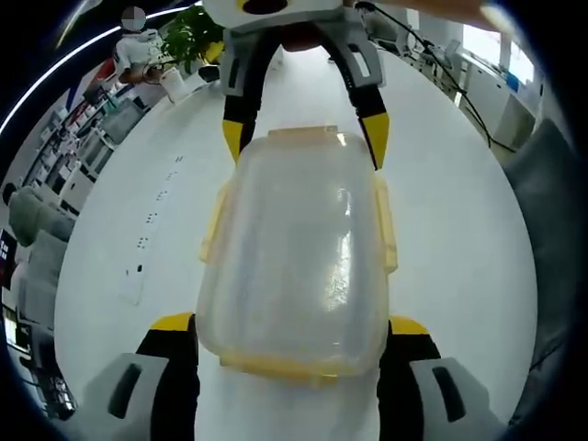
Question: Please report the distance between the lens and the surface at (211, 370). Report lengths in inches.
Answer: 5.6

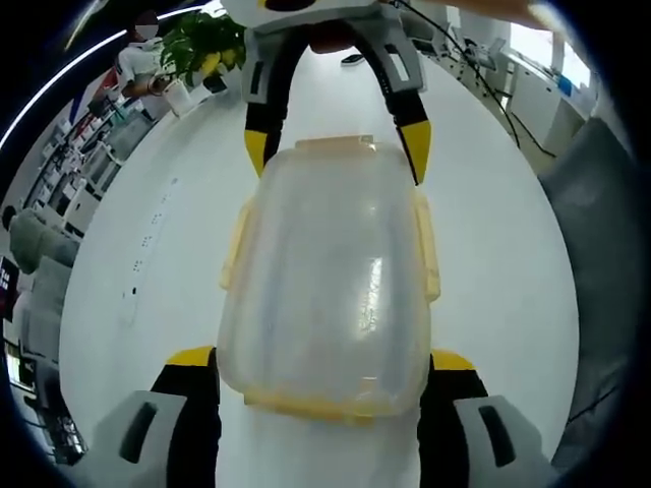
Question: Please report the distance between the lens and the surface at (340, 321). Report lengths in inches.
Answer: 4.1

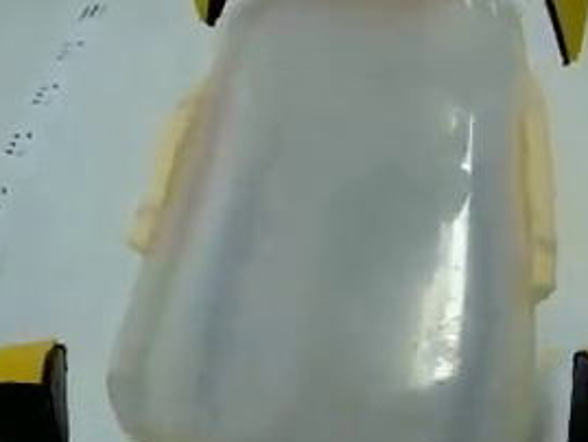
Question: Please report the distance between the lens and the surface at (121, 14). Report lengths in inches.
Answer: 12.3

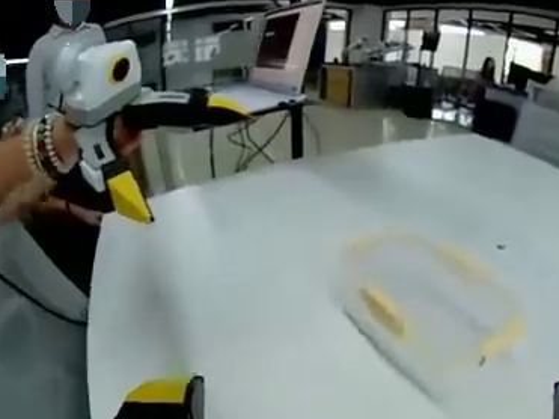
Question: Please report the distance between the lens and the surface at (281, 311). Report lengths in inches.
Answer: 13.8

